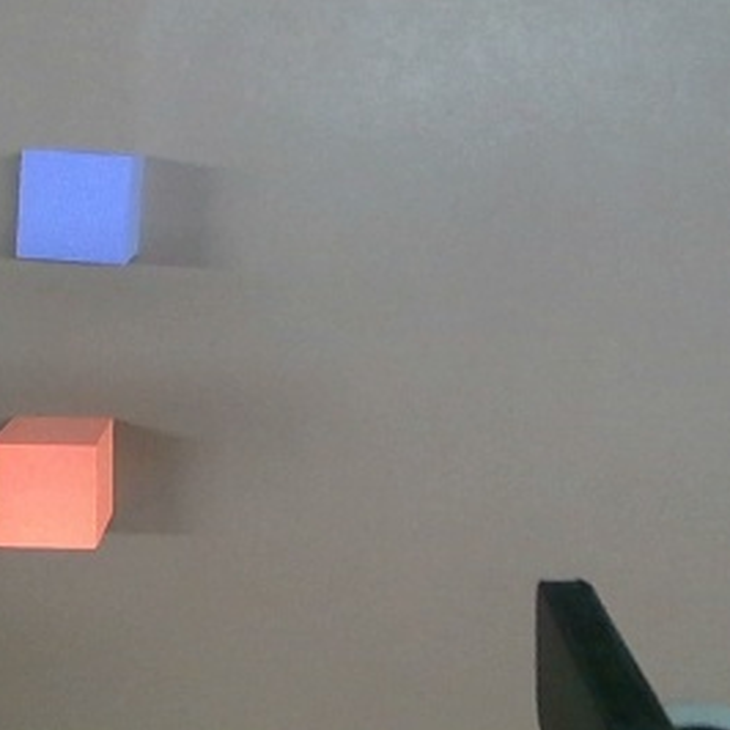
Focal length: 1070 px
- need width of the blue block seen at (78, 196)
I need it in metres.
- Maybe 0.066 metres.
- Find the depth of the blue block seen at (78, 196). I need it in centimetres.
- 57.8 centimetres.
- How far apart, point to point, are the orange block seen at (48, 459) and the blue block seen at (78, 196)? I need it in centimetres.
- The distance is about 15.1 centimetres.
